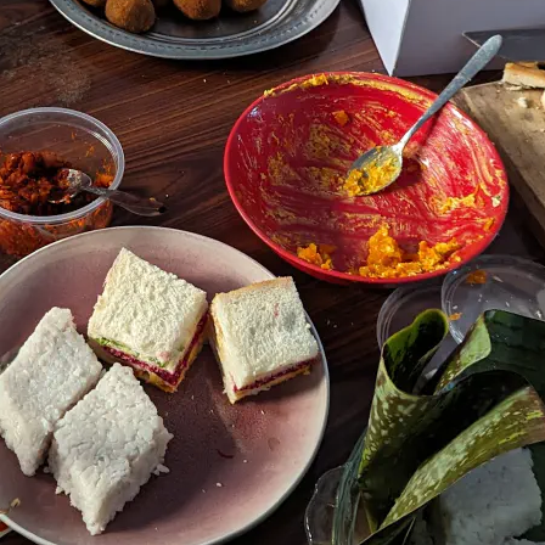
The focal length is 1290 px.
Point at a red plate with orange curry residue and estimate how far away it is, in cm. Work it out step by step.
Location: (363, 226)
Edge pixels: (226, 146), (501, 214)
Apparent span = √((501 − 226)² + (214 − 146)²) = 283 px
Actual span ≈ 19.9 cm
Depth = focal length × actual span / apparent span = 1290 × 19.9 / 283 = 90.7 cm
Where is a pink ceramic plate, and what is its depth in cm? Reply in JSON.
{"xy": [198, 413], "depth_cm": 76.5}
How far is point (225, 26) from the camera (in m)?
1.024
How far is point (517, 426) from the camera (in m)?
0.575
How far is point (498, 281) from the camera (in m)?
0.862
